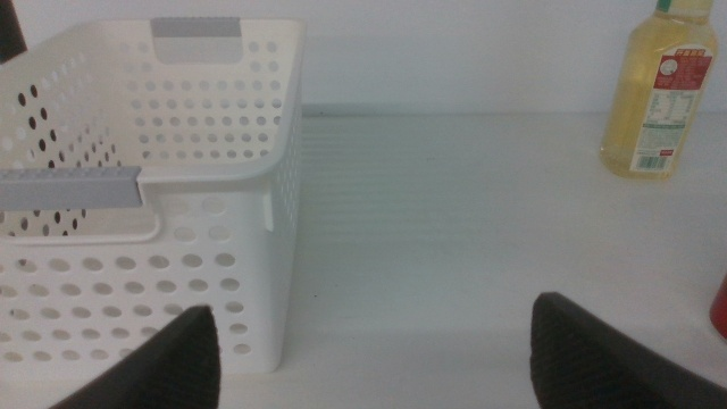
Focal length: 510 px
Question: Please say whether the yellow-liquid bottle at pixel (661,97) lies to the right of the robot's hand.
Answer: Yes

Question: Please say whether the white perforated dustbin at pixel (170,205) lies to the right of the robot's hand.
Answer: No

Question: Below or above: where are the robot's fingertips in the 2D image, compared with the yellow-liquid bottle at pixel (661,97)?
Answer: Below

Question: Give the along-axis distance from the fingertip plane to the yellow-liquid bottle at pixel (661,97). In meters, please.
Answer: Around 0.352m

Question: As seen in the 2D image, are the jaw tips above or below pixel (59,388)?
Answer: Above

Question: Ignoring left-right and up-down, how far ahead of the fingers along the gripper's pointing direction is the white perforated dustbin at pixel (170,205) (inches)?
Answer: Around 4.6in

